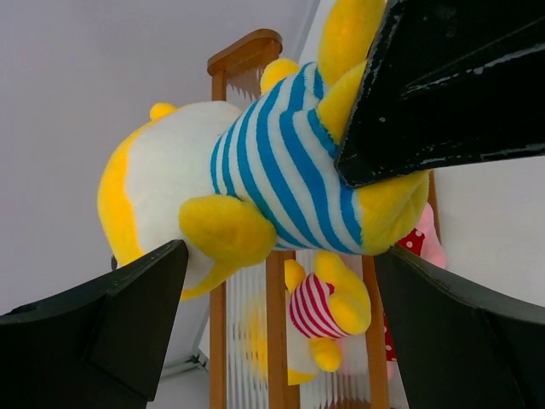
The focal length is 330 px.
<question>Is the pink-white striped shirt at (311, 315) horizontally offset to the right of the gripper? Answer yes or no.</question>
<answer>Yes.</answer>
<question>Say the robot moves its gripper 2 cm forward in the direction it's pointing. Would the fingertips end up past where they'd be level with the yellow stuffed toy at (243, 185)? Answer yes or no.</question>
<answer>Yes.</answer>
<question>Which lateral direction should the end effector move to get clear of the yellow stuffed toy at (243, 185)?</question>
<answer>Right.</answer>
